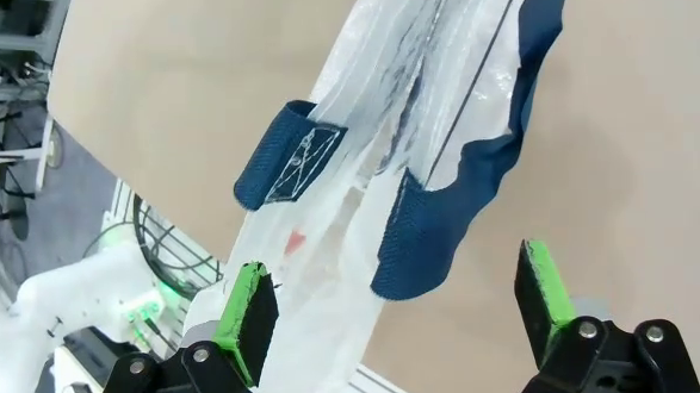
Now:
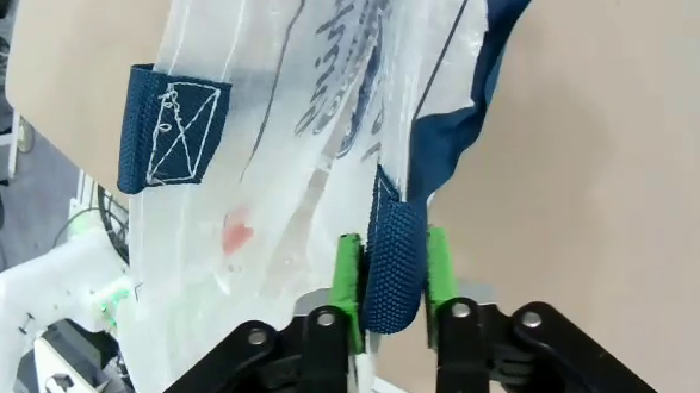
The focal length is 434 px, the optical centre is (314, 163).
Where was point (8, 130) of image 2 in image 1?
[39, 144]
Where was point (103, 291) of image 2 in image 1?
[132, 302]
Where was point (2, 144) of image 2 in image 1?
[32, 158]
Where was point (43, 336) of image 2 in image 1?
[65, 345]
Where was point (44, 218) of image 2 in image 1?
[70, 233]
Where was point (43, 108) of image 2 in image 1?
[87, 123]
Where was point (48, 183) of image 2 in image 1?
[76, 199]
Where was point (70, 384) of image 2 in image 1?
[89, 392]
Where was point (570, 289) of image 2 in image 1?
hidden
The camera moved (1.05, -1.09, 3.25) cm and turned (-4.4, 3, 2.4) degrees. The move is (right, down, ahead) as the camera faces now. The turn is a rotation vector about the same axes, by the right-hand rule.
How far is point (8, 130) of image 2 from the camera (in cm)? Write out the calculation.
Same point in image 1: (39, 144)
Lens distortion: too large to triangulate
Depth ≈ 153.9 cm
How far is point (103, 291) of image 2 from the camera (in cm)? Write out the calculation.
Same point in image 1: (132, 302)
Lens distortion: too large to triangulate
Depth ≈ 63.1 cm
